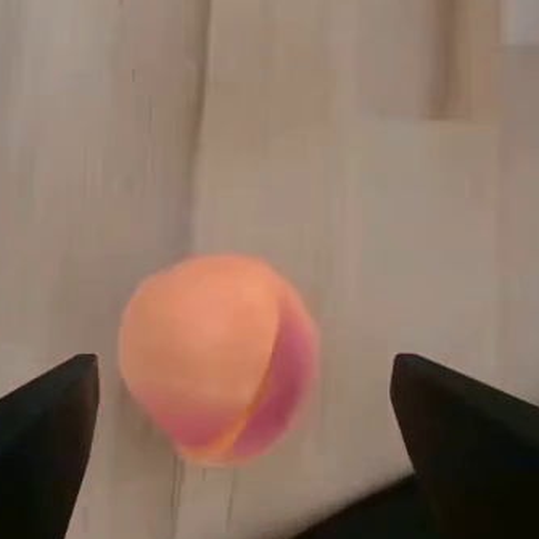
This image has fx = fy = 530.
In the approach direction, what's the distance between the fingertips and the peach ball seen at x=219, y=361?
1.3 cm forward.
